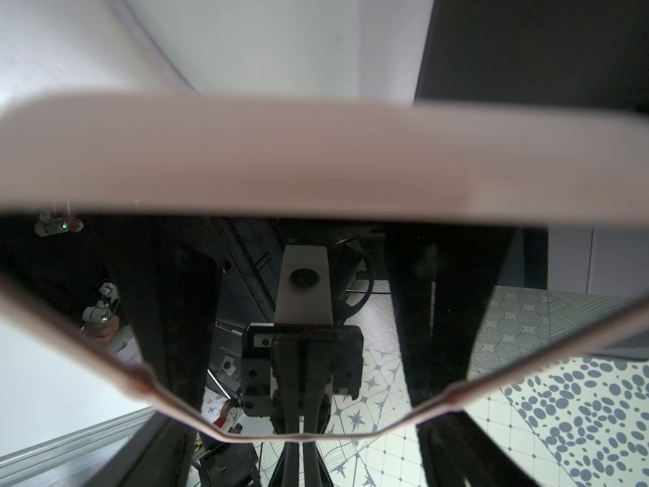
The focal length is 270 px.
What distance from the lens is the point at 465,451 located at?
0.222 feet

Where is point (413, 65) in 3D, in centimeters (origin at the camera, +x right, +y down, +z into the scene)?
(4.8, -9.1, 14.9)

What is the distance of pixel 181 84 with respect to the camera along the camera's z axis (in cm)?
9.0

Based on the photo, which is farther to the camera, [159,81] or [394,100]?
[394,100]

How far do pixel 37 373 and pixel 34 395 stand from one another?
0.102 ft

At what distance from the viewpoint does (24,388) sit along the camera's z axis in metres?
0.164

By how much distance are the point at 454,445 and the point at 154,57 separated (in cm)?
13.3

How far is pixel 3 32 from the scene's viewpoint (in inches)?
2.31

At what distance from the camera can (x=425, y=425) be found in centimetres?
8.8

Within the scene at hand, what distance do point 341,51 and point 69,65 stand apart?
96 millimetres

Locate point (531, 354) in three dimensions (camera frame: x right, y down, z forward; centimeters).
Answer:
(4.8, 2.5, 6.8)

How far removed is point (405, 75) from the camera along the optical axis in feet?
0.497

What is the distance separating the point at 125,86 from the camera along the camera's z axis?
0.081m

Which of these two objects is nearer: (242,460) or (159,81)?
(159,81)

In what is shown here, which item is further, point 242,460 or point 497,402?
point 497,402

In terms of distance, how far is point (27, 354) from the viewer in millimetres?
142
